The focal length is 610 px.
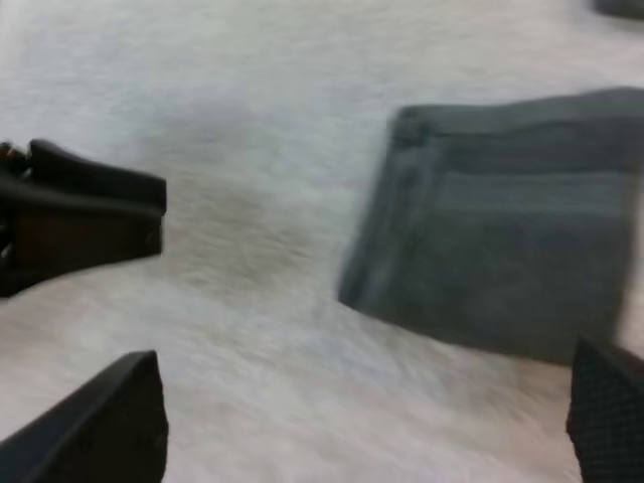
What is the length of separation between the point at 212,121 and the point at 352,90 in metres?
0.117

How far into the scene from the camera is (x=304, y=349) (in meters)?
0.399

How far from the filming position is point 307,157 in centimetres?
43.2

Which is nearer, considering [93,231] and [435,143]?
[93,231]

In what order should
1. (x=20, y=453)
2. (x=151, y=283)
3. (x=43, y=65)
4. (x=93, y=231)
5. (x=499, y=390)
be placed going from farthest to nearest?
(x=43, y=65), (x=151, y=283), (x=499, y=390), (x=93, y=231), (x=20, y=453)

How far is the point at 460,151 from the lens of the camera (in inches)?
15.10

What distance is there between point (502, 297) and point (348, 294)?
0.316 feet

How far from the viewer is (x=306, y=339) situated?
1.312 feet

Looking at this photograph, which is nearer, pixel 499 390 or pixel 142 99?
pixel 499 390

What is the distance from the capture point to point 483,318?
0.354 metres

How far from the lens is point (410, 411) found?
1.188 feet

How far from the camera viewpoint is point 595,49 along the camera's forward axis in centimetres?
36.4

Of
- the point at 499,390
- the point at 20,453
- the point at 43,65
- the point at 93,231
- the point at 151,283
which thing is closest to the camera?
the point at 20,453

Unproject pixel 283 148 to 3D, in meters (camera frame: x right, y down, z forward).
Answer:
(-0.033, -0.074, 0.443)

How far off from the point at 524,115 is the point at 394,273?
12.3 cm

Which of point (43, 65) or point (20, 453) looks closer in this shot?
point (20, 453)

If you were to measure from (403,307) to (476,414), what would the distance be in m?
0.074

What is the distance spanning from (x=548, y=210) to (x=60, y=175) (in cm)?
26.5

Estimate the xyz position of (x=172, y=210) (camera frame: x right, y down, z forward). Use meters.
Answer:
(-0.120, -0.031, 0.472)

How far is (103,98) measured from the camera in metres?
0.536

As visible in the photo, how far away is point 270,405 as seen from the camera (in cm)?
40.0

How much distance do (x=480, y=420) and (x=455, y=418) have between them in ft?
0.046

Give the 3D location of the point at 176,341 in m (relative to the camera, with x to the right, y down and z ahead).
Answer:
(-0.109, 0.065, 0.441)
